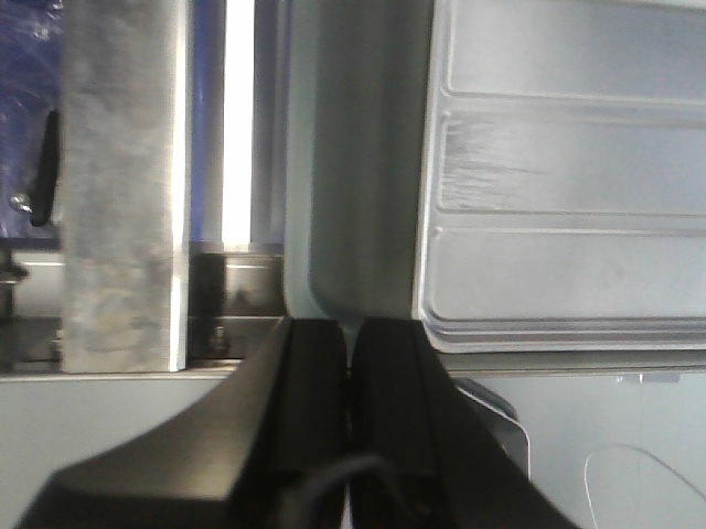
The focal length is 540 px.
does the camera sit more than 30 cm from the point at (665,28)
No
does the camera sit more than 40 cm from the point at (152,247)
No
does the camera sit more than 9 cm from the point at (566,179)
Yes
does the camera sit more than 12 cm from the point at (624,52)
Yes
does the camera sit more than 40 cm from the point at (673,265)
No
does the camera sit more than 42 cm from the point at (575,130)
No
